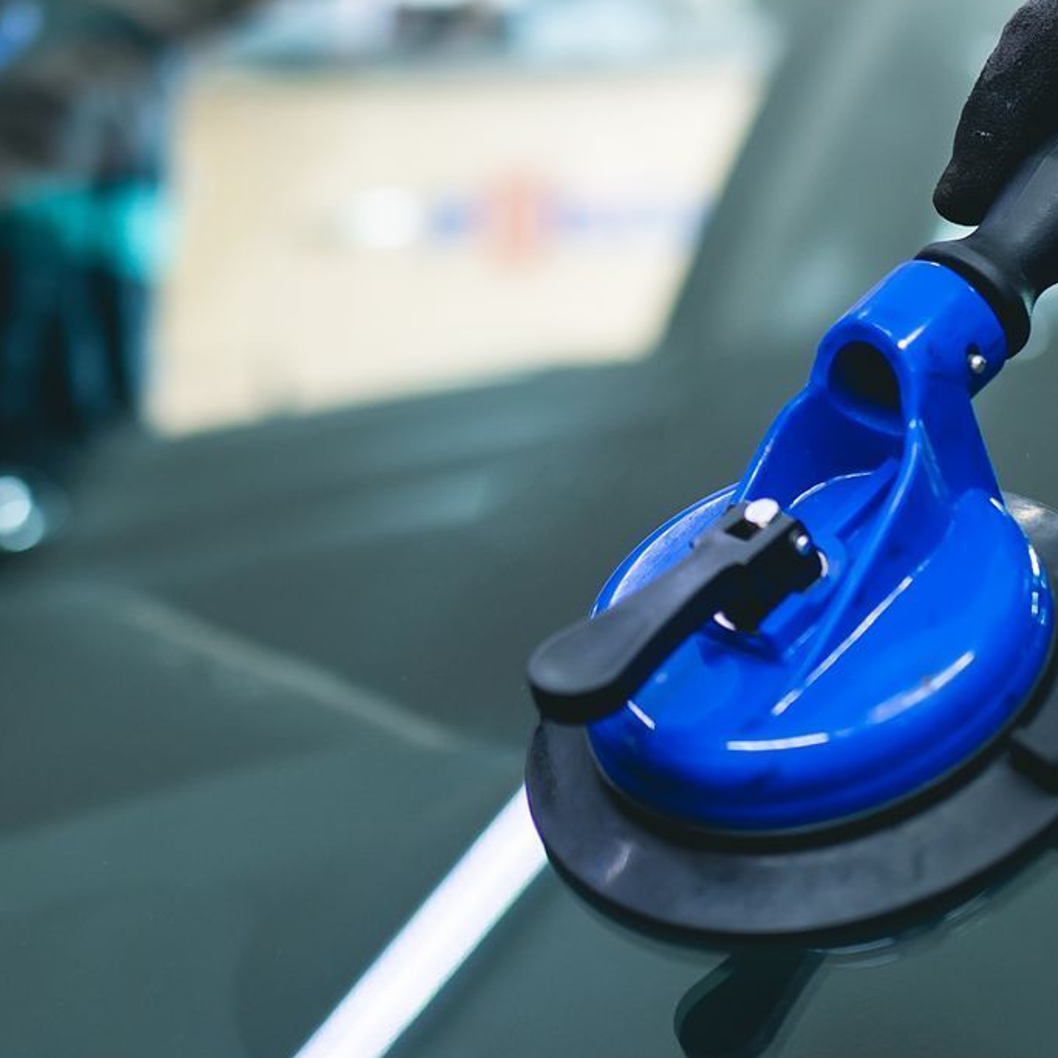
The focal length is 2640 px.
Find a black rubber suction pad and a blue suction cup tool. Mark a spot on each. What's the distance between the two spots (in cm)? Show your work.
Black rubber suction pad: at (891, 840), depth ≈ 50.3 cm
Blue suction cup tool: at (842, 664), depth ≈ 50.2 cm
Difference in the image plane ≈ 3.5 cm
Depth difference = 50.3 - 50.2 = 0.1 cm
Distance = √(difference in the image plane² + depth difference²) = √(3.5² + 0.1²) = 3.5 cm
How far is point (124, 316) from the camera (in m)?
1.03
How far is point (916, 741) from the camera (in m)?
0.50
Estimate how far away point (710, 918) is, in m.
0.50
